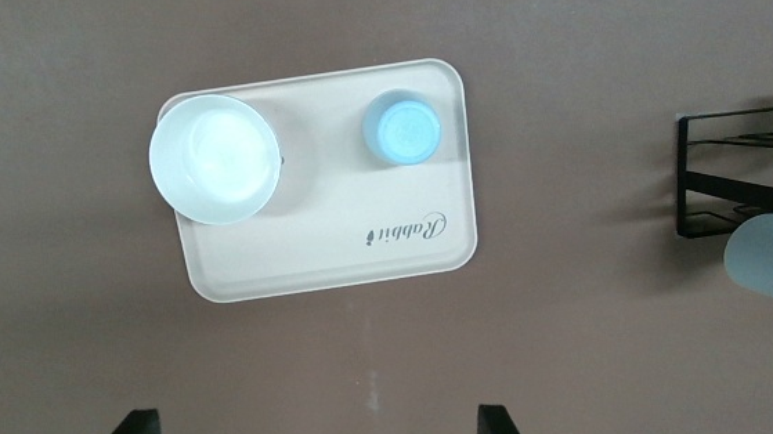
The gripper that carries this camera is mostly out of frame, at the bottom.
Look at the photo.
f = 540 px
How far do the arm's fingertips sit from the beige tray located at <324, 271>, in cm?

41.2 centimeters

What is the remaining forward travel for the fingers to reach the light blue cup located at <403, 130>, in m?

0.302 meters

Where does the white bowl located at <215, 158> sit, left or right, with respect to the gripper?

left

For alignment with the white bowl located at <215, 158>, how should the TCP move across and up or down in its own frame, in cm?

left 12.9 centimeters, up 8.6 centimeters

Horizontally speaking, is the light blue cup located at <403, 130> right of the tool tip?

yes

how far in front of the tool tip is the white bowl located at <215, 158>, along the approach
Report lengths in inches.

14.8 inches

